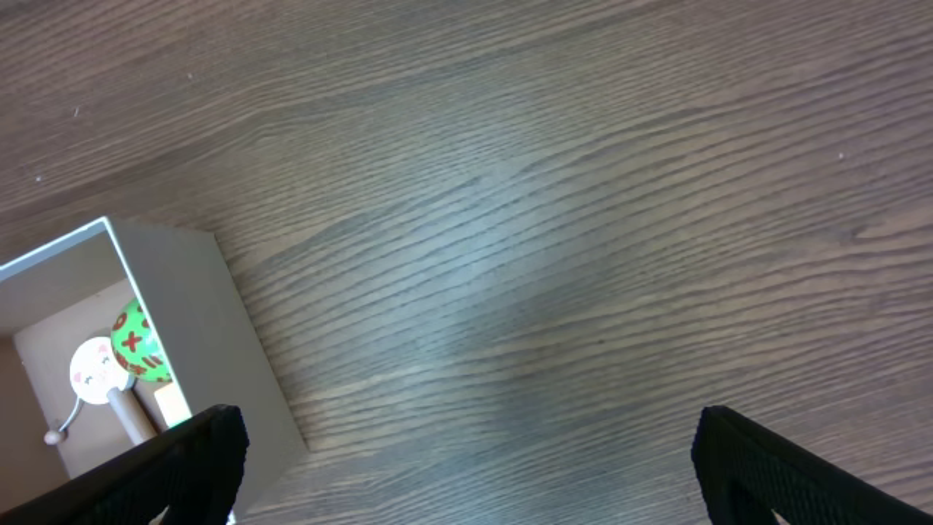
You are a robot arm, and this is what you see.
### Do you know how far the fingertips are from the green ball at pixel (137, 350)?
around 29.1 cm

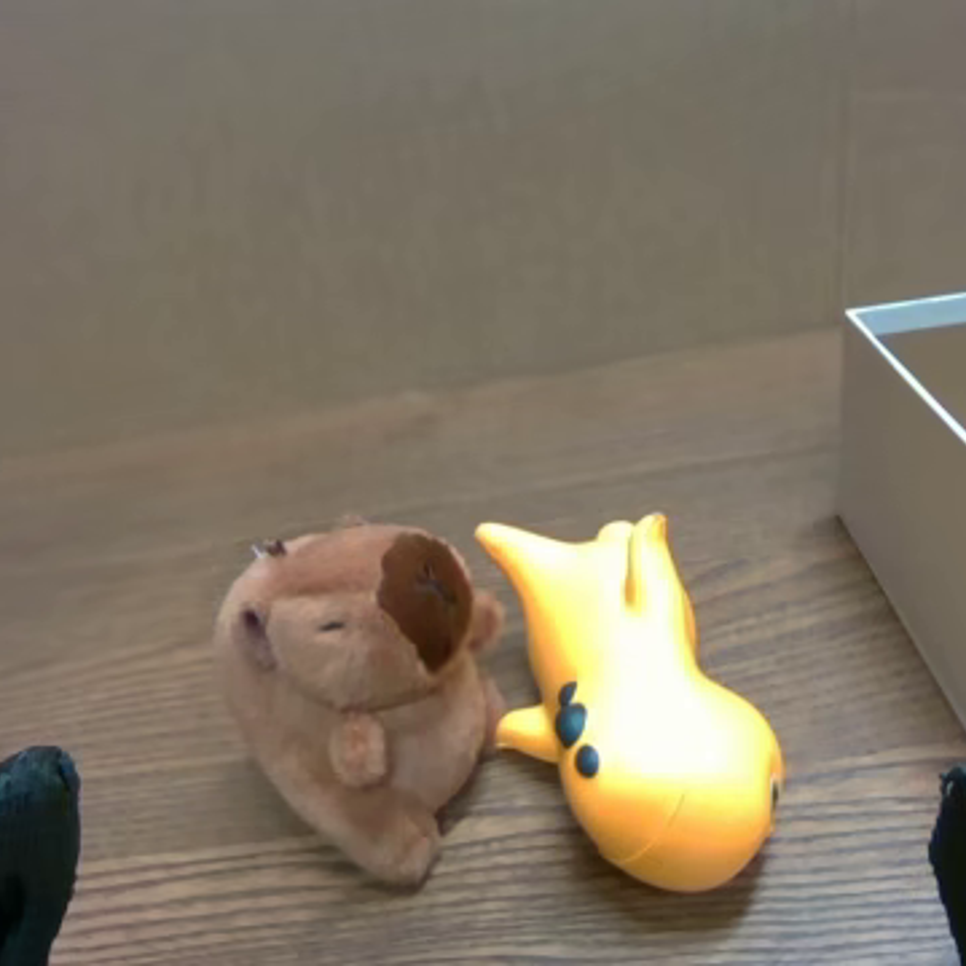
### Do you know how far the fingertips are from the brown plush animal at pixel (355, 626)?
around 15.9 cm

